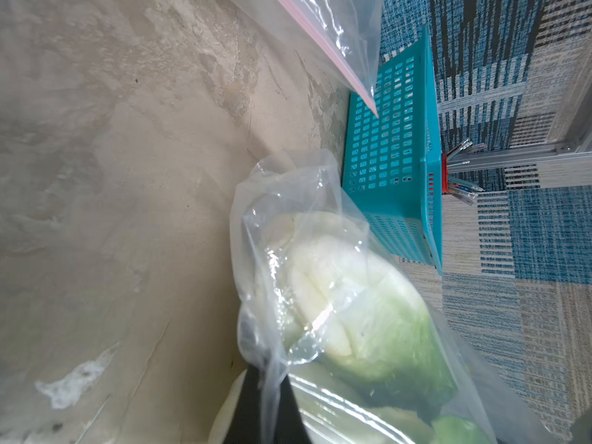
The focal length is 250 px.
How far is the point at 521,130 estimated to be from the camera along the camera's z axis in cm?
65.1

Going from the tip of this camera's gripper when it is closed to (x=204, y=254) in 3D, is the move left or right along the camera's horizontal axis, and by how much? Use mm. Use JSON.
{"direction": "left", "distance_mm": 47}

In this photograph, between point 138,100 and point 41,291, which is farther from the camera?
point 138,100

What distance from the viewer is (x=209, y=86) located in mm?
158

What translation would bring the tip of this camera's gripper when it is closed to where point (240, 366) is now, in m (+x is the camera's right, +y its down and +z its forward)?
(-0.029, 0.049, 0.082)

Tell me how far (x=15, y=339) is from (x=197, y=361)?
0.088 m

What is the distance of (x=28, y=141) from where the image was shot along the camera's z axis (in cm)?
8.3

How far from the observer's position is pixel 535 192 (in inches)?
26.83

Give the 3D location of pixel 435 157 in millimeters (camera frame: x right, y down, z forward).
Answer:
(302, -133, 584)

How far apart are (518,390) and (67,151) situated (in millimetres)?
842

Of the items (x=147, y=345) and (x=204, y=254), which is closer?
(x=147, y=345)

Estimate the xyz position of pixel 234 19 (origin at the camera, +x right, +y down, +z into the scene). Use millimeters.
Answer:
(-47, -143, 179)

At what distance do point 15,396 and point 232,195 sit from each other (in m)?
0.134

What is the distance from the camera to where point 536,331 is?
61.3 cm

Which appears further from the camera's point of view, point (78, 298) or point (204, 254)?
point (204, 254)

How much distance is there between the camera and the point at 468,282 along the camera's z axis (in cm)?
69.7

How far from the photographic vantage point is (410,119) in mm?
309

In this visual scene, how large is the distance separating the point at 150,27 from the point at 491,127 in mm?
766

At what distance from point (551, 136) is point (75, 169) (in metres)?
0.900

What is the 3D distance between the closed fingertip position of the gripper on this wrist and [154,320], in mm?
70

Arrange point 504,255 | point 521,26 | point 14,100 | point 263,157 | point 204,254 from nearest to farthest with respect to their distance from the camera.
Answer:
point 14,100
point 204,254
point 263,157
point 521,26
point 504,255

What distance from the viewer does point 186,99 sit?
0.468 feet

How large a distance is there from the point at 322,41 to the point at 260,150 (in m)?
0.089

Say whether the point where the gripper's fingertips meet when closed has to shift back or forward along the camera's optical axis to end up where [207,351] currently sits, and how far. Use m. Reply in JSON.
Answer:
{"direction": "forward", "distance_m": 0.059}

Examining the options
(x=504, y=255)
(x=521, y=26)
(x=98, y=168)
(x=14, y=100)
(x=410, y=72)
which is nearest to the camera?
(x=14, y=100)

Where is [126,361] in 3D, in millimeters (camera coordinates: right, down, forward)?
(-83, 63, 113)

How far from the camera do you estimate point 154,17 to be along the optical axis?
126 millimetres
